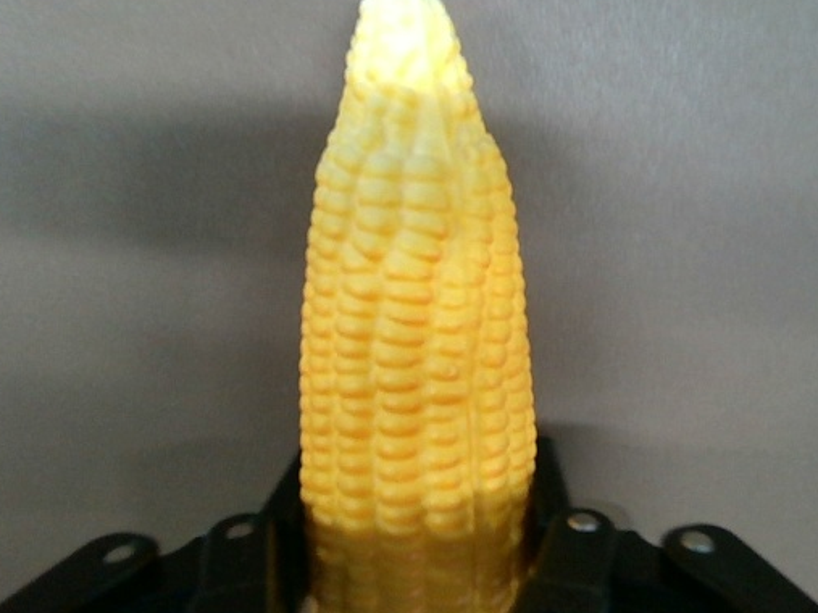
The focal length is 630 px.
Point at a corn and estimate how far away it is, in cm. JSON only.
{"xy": [418, 405], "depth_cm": 11.3}
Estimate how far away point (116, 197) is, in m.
0.136
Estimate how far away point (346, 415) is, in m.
0.114
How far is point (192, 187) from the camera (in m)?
0.136
